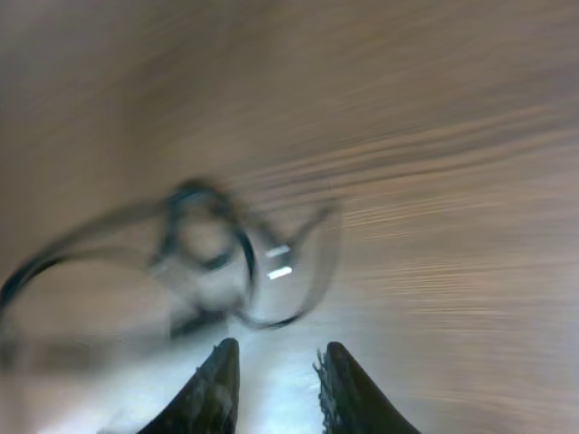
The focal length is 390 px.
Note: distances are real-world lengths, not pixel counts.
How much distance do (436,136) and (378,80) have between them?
0.05 m

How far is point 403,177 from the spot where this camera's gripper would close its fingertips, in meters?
0.21

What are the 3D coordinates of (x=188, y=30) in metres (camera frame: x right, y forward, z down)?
(-0.085, 0.329, -0.158)

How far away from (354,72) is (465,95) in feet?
0.24

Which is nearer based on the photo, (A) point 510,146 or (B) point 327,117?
(A) point 510,146

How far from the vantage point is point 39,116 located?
0.48 metres

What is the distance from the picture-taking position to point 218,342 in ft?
1.40

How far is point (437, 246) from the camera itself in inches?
10.87

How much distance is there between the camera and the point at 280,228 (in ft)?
1.12

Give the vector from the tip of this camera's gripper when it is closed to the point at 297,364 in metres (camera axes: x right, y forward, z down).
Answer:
(0.009, 0.282, 0.107)

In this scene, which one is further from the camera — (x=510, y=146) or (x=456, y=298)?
(x=456, y=298)

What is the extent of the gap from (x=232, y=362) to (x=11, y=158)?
1.985 feet

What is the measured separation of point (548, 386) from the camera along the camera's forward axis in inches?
10.44

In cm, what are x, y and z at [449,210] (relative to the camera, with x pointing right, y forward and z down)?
(10.8, 26.5, -0.4)

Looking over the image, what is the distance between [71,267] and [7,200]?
0.16m

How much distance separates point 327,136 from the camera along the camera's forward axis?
293mm

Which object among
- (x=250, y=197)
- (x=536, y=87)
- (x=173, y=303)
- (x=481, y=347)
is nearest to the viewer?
(x=536, y=87)

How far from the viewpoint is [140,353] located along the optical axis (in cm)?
51.5

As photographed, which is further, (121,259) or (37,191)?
(37,191)

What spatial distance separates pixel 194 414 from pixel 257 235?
0.30 m

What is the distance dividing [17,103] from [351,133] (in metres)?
0.45

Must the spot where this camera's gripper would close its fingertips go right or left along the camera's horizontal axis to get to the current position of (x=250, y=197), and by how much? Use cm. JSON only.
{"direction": "left", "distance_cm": 3.3}

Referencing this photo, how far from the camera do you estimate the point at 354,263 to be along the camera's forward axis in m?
0.31

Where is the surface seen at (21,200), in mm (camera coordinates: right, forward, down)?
(-390, 561, -24)

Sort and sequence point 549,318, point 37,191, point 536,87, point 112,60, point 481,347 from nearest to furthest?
point 536,87 → point 549,318 → point 481,347 → point 112,60 → point 37,191

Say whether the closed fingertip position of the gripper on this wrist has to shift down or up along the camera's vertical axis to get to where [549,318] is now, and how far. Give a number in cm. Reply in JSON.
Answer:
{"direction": "down", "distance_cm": 3.1}

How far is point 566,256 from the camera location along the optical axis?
238mm
